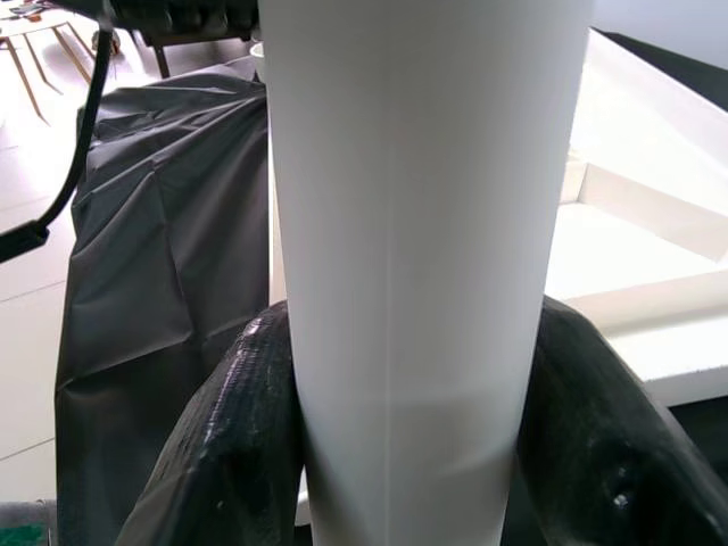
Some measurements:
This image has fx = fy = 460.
Kindly provide the distance between the spot at pixel (200, 176) and the spot at pixel (124, 362). Measure in centimetres.
Answer:
19.9
Judge whether the spot at pixel (466, 224) lies more than 2.5 centimeters away from the camera.
Answer:
Yes.
dist the spot at pixel (181, 338) to the spot at pixel (363, 478)? Measure in centimetres.
Answer:
27.5
Could you check if the spot at pixel (200, 176) is closer to the camera than 100 centimeters?
Answer:
Yes.
closest to cam between the spot at pixel (363, 478) and the spot at pixel (124, 362)?
Answer:
spot at pixel (363, 478)
